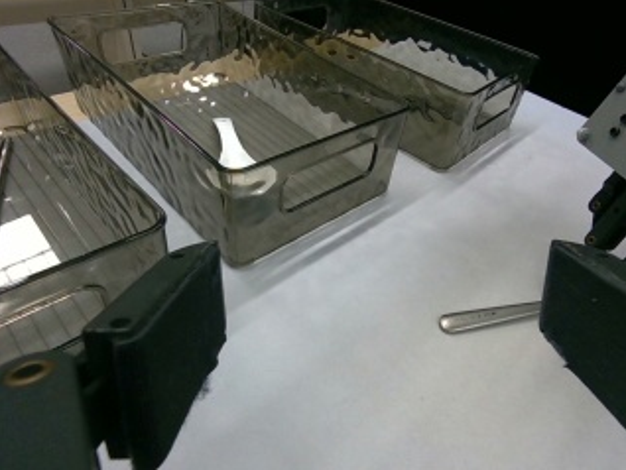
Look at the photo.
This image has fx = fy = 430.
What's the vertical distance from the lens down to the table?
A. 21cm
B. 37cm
A
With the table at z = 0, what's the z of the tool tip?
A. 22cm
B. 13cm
B
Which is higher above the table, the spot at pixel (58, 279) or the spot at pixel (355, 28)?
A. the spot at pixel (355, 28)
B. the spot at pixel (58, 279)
B
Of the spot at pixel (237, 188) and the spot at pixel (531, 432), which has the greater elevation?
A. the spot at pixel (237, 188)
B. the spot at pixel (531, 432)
A
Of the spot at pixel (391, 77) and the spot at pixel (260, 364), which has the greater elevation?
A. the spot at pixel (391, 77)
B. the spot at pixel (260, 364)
A
